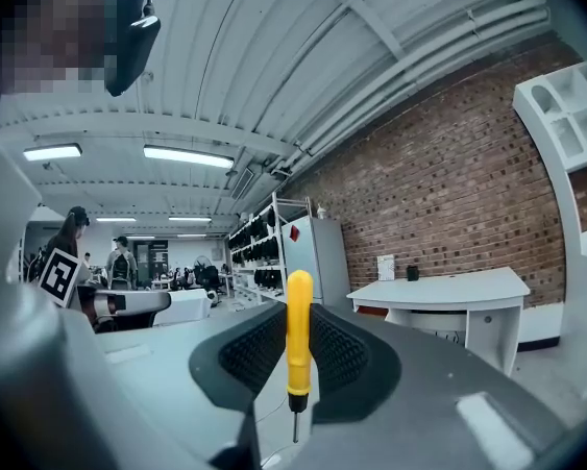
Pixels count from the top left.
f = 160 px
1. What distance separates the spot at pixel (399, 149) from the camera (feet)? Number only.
4.4
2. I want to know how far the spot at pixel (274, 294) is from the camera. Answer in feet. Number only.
7.1
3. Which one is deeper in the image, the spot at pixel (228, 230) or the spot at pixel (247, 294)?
spot at pixel (228, 230)
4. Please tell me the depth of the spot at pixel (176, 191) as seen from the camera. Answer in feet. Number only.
10.2
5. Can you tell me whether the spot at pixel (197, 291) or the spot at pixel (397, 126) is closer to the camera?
spot at pixel (397, 126)
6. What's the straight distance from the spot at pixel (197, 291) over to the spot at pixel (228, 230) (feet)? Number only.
10.6
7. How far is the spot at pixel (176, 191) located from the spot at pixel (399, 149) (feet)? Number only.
13.8
